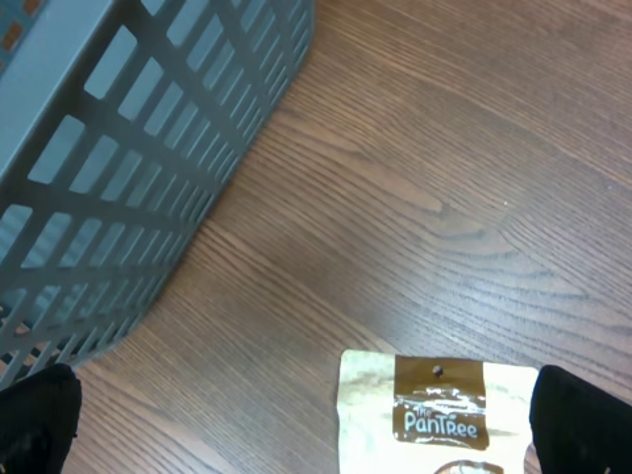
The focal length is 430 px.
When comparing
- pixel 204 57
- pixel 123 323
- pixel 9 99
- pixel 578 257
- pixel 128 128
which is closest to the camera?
pixel 9 99

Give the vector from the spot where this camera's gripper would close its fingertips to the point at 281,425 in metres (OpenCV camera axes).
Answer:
(-0.026, 0.127, 0.267)

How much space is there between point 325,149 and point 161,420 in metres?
0.281

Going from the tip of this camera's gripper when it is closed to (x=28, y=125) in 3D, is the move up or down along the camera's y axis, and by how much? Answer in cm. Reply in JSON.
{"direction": "up", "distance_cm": 6.8}

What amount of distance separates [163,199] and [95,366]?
21.9 cm

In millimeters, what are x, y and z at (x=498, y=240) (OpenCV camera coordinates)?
(152, 3, 361)

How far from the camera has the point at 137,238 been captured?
9.89 inches

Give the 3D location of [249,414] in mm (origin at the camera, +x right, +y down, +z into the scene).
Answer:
(-57, 153, 365)

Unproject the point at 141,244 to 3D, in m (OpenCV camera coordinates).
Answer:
(-0.108, 0.005, 0.261)

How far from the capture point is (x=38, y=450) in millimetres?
80

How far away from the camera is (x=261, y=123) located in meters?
0.354

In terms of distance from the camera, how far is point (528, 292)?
1.166ft

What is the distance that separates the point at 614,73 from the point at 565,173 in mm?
95

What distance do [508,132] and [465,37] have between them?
93 mm

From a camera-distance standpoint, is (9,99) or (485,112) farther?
(485,112)

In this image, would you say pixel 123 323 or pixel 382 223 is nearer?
pixel 123 323

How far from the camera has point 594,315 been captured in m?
0.349

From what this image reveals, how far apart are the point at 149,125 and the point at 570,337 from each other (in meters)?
0.348

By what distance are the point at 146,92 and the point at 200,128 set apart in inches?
2.70

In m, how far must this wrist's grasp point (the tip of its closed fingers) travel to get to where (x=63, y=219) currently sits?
0.136

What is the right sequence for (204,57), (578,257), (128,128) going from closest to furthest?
1. (128,128)
2. (204,57)
3. (578,257)

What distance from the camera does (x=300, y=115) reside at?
385 millimetres

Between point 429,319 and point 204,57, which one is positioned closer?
point 204,57

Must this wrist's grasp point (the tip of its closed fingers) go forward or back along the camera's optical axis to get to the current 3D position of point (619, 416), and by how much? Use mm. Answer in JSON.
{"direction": "back", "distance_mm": 28}

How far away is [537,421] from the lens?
8.8 centimetres

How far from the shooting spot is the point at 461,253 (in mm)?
363

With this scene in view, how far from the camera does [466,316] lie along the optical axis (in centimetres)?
35.8
